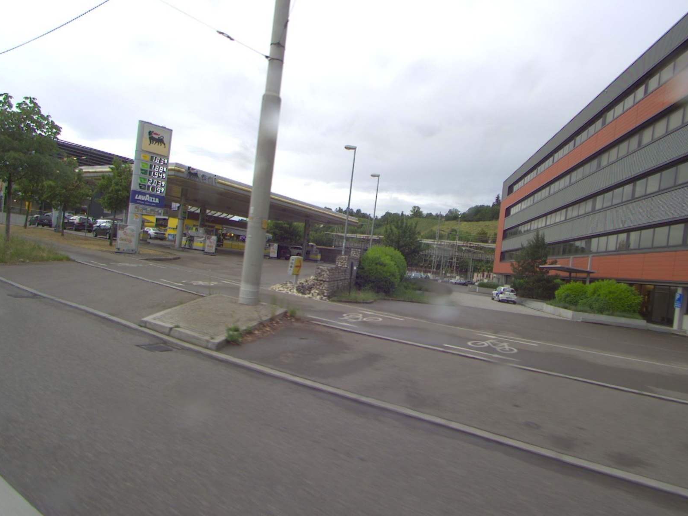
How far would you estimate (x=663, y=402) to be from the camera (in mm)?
6020

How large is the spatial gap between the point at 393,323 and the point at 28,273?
11.1 metres

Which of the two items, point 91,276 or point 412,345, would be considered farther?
point 91,276

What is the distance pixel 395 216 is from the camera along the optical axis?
55.2 m

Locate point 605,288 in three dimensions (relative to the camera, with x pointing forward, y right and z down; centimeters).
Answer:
(2991, 1901, 215)

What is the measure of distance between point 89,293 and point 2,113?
969 centimetres

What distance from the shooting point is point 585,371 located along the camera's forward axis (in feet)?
24.6

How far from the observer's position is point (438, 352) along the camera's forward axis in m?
7.91

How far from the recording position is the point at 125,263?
18.7 metres

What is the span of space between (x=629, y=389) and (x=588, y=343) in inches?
229

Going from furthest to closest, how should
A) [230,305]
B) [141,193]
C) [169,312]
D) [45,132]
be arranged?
[141,193] → [45,132] → [230,305] → [169,312]

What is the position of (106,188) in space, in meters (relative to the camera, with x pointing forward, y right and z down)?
(27.41, -14.80, -4.19)

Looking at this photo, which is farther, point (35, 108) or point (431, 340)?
point (35, 108)

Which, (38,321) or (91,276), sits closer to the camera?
(38,321)

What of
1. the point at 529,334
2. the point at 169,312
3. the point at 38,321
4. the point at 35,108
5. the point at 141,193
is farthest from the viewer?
the point at 141,193

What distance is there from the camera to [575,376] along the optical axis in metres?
7.07

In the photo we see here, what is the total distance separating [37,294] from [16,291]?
76cm

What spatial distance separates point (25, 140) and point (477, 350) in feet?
58.1

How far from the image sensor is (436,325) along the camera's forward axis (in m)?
11.4

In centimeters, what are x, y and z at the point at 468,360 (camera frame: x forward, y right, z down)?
(756, 226, 179)

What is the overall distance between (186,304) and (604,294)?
2956 cm

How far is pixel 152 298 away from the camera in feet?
36.3

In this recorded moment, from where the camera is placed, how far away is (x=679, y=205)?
86.6 ft
